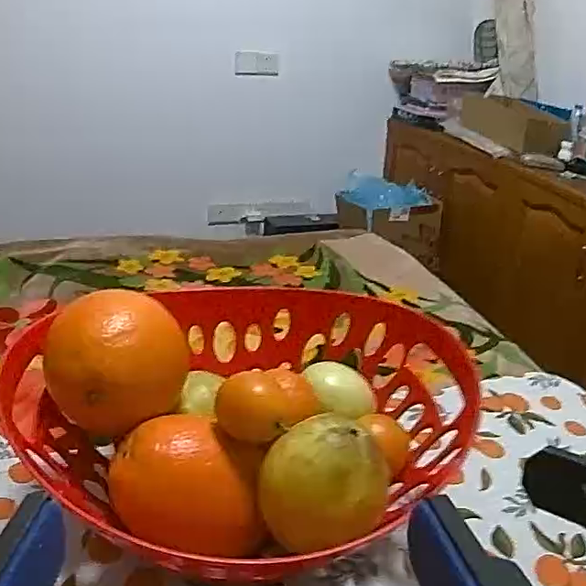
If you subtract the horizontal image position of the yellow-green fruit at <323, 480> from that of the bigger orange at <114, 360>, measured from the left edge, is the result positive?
no

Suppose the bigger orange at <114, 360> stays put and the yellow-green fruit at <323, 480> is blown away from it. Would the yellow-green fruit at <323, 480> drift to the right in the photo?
yes

